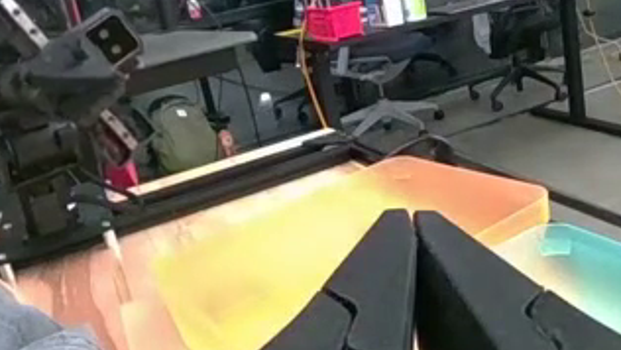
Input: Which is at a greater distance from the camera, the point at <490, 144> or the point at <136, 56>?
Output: The point at <490, 144>.
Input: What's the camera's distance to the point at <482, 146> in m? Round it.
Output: Approx. 3.62 m.
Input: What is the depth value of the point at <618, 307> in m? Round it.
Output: Approx. 0.39 m.
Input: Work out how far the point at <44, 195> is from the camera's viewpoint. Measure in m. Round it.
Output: Approx. 0.74 m.
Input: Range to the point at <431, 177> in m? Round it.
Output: Approx. 0.54 m.
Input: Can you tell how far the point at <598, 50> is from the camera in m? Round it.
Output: Approx. 4.93 m.
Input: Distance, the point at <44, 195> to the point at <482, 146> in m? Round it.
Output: Approx. 3.16 m.
